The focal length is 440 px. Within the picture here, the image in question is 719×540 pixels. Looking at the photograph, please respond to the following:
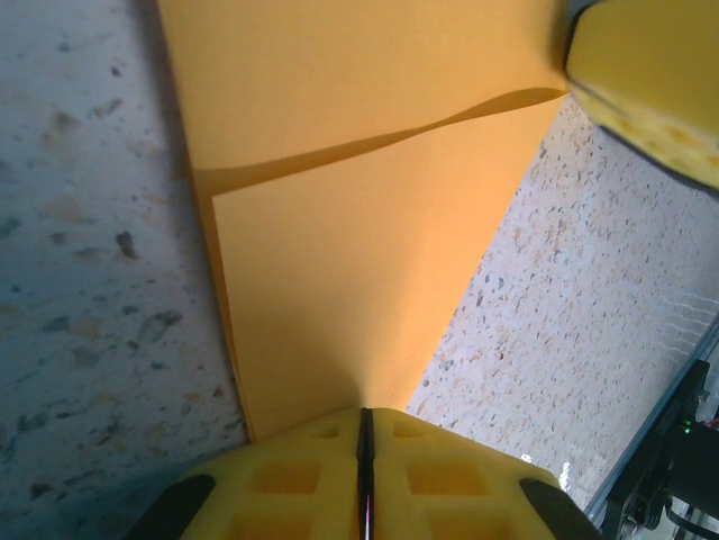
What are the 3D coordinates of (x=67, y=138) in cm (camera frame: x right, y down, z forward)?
(-3.2, -1.4, 4.7)

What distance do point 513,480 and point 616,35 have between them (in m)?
0.09

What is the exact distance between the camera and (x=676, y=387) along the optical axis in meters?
0.38

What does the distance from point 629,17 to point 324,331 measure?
9.0cm

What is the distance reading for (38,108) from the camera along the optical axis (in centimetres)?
4.5

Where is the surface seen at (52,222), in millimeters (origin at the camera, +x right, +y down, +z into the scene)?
(-34, -5, 48)

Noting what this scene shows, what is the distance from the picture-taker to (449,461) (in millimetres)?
69

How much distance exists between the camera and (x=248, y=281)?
66mm

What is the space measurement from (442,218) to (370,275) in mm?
22

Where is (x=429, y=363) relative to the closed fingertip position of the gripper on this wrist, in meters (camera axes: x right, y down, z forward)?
(0.016, -0.011, 0.014)

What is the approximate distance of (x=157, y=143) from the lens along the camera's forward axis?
0.175 ft

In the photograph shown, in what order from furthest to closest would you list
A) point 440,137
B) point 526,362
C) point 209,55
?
point 526,362 → point 440,137 → point 209,55

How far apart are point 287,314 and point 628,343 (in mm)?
220

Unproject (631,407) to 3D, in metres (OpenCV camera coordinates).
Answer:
(0.173, 0.088, 0.274)

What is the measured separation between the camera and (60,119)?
0.05 meters

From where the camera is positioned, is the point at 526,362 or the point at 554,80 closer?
the point at 554,80

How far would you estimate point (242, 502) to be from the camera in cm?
5.8

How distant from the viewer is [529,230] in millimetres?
122

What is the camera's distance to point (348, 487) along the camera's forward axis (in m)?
0.06

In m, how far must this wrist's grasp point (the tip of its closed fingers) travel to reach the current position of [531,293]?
0.07

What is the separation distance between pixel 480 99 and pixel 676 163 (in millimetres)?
65

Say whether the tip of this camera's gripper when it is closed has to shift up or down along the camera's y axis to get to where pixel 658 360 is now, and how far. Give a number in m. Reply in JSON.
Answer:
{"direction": "down", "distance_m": 0.027}

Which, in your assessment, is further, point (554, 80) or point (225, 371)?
point (554, 80)

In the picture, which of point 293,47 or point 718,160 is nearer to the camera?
point 293,47

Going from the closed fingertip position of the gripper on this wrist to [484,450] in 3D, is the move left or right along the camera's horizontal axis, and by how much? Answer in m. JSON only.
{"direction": "right", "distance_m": 0.019}

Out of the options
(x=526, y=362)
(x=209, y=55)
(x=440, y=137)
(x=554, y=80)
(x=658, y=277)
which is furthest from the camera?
(x=658, y=277)

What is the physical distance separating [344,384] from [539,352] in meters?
0.09
